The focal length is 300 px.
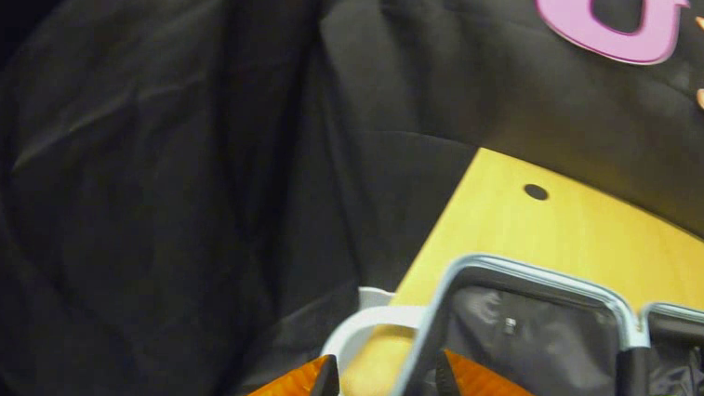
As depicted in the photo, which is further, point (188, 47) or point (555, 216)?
point (555, 216)

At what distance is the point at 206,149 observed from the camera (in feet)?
1.289

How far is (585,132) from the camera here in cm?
45.7

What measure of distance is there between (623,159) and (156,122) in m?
0.816

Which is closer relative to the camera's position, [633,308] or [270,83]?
[633,308]

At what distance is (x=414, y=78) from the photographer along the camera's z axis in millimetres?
588

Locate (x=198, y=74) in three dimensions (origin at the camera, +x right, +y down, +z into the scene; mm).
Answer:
(-209, -192, 331)

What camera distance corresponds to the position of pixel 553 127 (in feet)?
1.624

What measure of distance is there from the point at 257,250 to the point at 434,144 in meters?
0.465

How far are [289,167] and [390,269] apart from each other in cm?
53.6

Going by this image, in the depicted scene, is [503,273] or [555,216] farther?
[555,216]

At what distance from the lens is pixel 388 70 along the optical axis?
0.592 meters

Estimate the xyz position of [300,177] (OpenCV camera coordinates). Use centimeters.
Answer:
(-11.6, -5.5, 66.8)

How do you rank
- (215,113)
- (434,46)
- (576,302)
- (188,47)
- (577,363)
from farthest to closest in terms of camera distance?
1. (434,46)
2. (215,113)
3. (188,47)
4. (576,302)
5. (577,363)

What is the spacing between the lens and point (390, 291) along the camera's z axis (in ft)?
3.376

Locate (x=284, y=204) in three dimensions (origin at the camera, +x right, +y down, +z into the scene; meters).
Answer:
(-0.151, 0.015, 0.649)

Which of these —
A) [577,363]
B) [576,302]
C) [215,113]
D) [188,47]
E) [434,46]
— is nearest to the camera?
[577,363]

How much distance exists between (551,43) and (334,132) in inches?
20.69

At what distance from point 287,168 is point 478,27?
20.06 inches

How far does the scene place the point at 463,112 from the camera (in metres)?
0.586

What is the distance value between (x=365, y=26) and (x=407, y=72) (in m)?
0.150

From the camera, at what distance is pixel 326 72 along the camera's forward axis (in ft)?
1.976

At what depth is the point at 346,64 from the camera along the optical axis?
592 mm
